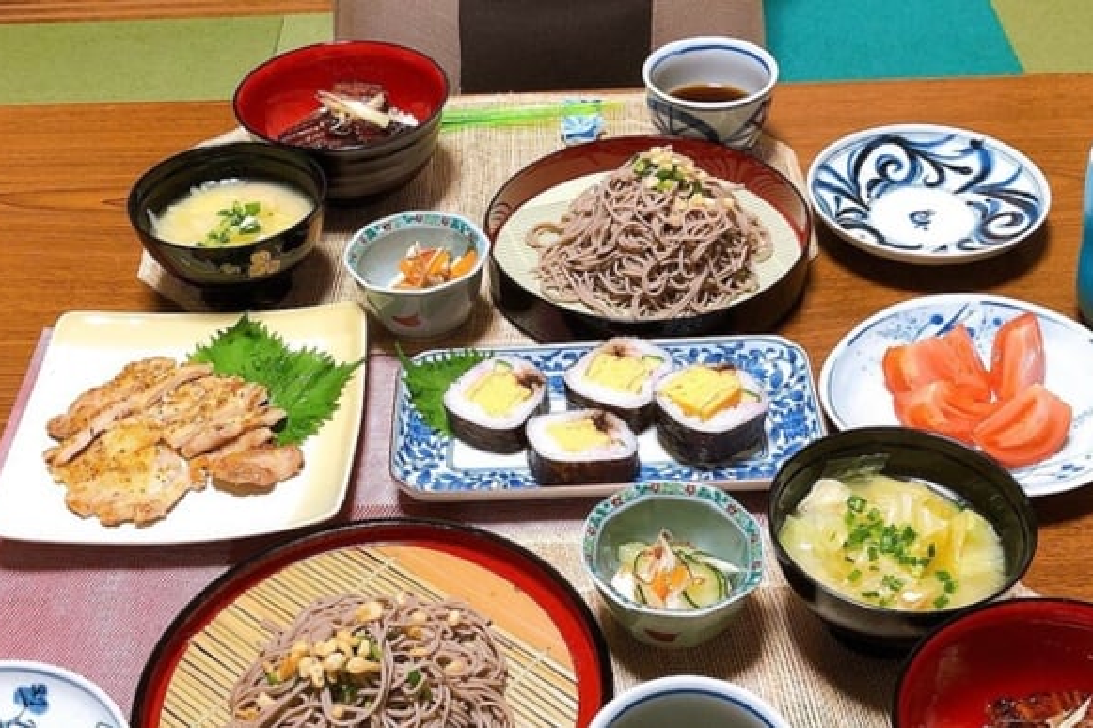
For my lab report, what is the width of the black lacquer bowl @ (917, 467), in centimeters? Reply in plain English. The black lacquer bowl @ (917, 467) measures 12.6 centimeters across.
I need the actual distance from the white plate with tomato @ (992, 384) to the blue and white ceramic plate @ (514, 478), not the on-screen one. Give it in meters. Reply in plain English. The actual distance between the white plate with tomato @ (992, 384) and the blue and white ceramic plate @ (514, 478) is close to 0.271 meters.
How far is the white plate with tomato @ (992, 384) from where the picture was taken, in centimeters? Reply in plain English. The depth of the white plate with tomato @ (992, 384) is 93.1 centimeters.
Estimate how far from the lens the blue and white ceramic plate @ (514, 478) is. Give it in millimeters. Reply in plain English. The blue and white ceramic plate @ (514, 478) has a depth from the camera of 901 millimeters.
